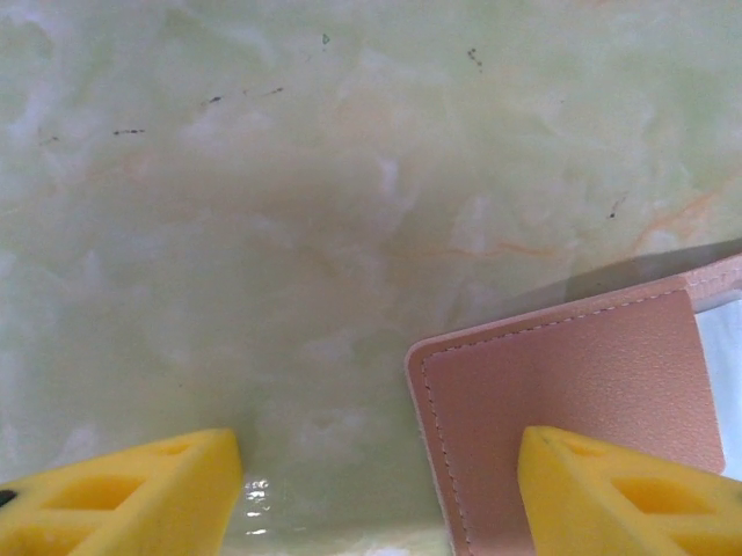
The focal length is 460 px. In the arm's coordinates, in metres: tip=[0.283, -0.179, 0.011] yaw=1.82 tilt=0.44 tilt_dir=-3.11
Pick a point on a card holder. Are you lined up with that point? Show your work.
Card holder: at (606, 367)
Where the gripper would land: (376, 419)
Offset right in the picture ~ 0.047 m
Offset up in the picture ~ 0.012 m
Picture right, in the arm's axes = (cos(yaw), sin(yaw)) = (cos(1.82), sin(1.82)) = (-0.247, 0.969)
Picture up, in the arm's axes = (-sin(yaw), cos(yaw)) = (-0.969, -0.247)
Move = offset right * picture right + offset up * picture up = 0.047 * (-0.247, 0.969) + 0.012 * (-0.969, -0.247) = (-0.023, 0.043) m
Goal = tip + move = (0.283, -0.179) + (-0.023, 0.043) = (0.260, -0.136) m
Distance to move = sqrt((-0.023)**2 + 0.043**2) = 0.049 m
Lined up (within 0.02 m)? 0.049 >= 0.02, so no
